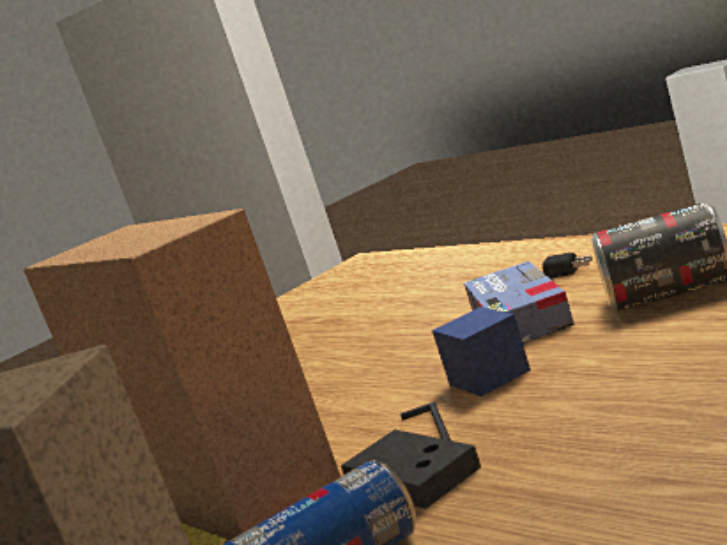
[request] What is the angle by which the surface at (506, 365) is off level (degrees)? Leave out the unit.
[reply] 90
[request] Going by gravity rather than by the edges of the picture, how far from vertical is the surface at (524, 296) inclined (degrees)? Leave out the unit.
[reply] 88
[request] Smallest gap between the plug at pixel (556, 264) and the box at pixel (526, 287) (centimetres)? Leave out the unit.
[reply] 2.6
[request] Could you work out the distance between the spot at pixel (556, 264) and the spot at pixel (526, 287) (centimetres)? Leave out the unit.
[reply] 11.6
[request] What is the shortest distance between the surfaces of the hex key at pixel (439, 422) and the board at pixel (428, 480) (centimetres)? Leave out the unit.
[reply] 1.3
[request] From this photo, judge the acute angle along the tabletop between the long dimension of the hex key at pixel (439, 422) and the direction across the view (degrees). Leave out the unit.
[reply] 85
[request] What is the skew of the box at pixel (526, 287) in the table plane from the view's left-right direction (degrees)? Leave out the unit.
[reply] 85
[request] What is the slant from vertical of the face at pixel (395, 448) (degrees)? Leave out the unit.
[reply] 90
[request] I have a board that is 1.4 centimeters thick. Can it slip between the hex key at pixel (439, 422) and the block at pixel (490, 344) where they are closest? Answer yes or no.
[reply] Yes.
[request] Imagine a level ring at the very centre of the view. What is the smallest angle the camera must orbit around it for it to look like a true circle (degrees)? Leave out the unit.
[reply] 77
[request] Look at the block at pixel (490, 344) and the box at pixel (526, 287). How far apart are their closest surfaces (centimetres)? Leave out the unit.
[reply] 2.1
